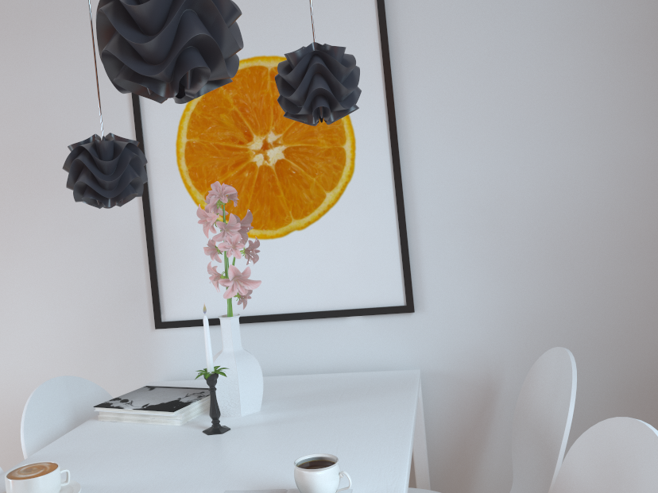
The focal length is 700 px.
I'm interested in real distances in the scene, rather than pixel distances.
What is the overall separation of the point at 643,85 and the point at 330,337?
110 centimetres

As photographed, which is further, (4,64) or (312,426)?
(4,64)

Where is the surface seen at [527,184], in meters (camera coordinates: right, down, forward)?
(0.55, -0.17, 2.00)

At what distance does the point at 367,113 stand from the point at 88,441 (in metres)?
1.15

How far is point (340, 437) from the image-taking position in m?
1.49

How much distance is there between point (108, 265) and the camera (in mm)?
2206

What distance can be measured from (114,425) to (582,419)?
126 centimetres

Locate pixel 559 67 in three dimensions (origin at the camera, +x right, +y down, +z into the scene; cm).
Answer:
(63, -49, 196)

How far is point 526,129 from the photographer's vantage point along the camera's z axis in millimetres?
1987

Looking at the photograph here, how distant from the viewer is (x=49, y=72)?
220cm

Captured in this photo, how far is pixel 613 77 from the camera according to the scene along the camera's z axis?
194cm

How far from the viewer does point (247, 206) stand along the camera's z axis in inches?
83.2

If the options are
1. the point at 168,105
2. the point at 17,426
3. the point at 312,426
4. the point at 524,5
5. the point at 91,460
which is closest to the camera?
the point at 91,460

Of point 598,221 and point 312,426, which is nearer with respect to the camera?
point 312,426

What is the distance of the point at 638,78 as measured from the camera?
1.93 metres

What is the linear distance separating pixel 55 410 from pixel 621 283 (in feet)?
5.11

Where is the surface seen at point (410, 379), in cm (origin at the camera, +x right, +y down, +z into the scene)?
(22, 36, 194)

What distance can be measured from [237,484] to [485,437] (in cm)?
100

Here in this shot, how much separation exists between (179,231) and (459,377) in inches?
36.9

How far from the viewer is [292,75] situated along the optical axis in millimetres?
1327

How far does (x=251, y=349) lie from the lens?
215 cm

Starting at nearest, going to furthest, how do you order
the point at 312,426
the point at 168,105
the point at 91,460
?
the point at 91,460, the point at 312,426, the point at 168,105

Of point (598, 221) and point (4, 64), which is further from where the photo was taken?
point (4, 64)
